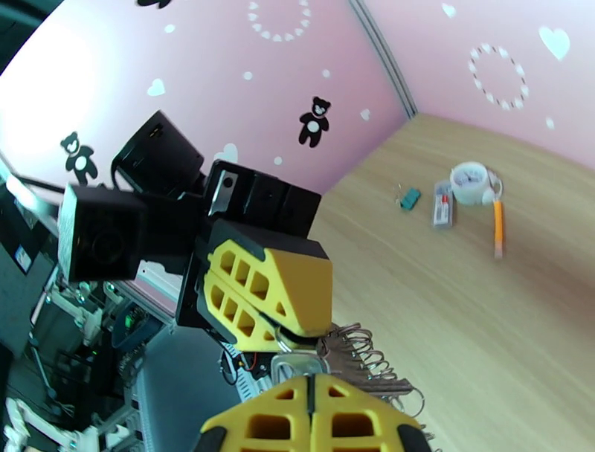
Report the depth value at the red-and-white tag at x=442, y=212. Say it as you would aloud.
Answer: Fifty-nine centimetres.
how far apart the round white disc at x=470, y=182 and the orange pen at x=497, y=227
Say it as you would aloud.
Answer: Thirteen centimetres.
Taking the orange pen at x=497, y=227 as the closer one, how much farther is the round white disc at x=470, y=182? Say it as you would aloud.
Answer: Eight centimetres.
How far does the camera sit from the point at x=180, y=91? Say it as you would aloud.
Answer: Sixty-seven centimetres.
